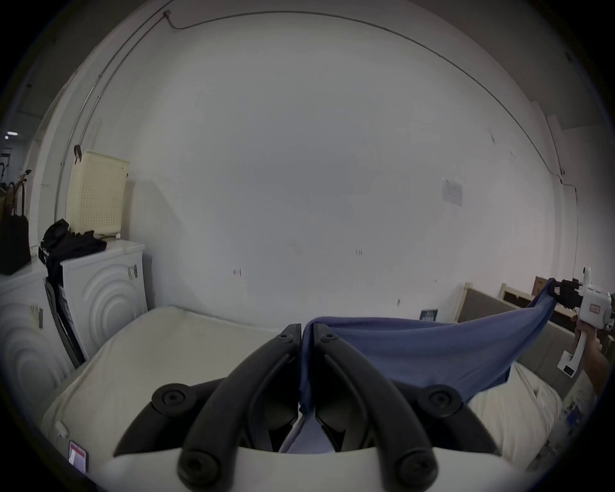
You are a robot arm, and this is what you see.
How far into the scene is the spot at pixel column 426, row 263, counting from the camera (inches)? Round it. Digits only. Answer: 40
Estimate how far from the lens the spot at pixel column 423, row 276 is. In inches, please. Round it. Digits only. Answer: 41
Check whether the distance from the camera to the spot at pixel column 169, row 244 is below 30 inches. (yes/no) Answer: no
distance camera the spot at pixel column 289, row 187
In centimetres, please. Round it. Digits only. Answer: 93
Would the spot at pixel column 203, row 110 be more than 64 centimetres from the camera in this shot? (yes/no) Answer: yes
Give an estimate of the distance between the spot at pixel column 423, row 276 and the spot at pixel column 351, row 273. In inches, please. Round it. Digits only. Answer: 21
